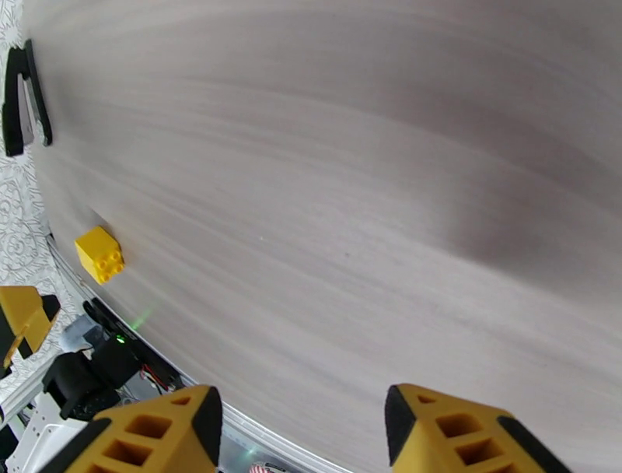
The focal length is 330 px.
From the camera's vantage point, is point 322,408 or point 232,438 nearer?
point 322,408

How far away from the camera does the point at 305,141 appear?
0.119 metres

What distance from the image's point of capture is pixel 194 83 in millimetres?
130

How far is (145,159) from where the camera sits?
177mm

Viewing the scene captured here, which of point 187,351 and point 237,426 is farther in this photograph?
point 237,426

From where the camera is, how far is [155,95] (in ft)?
0.479

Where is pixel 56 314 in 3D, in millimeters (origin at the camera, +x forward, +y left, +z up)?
(236, 245, -72)

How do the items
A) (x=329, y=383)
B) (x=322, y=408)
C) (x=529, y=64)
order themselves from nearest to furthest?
1. (x=529, y=64)
2. (x=329, y=383)
3. (x=322, y=408)

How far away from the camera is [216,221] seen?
6.61 inches

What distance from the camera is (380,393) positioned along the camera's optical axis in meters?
0.172

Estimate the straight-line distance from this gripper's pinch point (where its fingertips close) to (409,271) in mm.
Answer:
63

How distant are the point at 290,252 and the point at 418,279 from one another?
0.196ft

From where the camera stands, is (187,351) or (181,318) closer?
(181,318)

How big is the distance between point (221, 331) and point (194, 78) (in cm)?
17.0

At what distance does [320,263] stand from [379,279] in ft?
0.090

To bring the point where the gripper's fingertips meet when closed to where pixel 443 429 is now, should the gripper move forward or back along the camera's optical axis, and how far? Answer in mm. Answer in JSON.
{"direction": "back", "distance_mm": 21}

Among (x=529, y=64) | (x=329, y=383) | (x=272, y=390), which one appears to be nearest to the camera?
(x=529, y=64)

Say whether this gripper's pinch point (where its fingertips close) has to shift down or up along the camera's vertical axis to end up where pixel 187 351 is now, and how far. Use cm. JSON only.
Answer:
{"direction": "down", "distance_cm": 5.8}

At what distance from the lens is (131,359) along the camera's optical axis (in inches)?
14.53

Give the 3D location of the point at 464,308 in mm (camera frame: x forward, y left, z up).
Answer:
(119, -63, -27)

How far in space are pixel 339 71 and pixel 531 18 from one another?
6.9 cm

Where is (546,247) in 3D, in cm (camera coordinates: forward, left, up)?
(9.0, -8.2, -0.2)

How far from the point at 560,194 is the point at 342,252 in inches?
3.54

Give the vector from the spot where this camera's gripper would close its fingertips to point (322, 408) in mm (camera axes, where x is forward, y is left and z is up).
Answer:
(125, -8, -73)

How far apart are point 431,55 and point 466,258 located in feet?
0.233

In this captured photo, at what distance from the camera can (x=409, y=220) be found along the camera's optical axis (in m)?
0.114

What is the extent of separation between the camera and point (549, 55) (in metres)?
0.061
